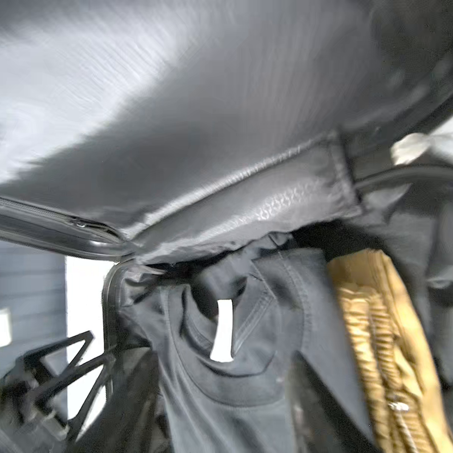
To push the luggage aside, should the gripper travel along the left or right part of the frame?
left
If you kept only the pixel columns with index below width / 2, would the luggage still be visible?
yes
